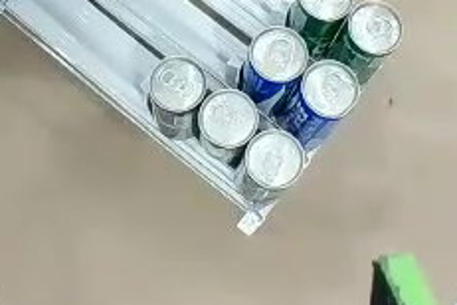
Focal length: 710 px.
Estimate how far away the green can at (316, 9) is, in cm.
63.1
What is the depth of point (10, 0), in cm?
77.3
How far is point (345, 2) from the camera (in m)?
0.629
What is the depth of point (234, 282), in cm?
68.6
